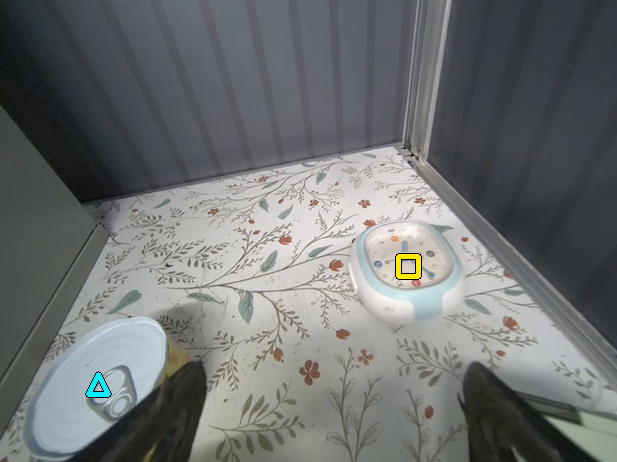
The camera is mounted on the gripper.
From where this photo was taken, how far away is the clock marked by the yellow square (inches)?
9.6 inches

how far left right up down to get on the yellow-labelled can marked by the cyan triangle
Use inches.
5.5 inches to the left, then 2.5 inches down

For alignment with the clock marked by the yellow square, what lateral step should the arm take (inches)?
2.8 inches to the right

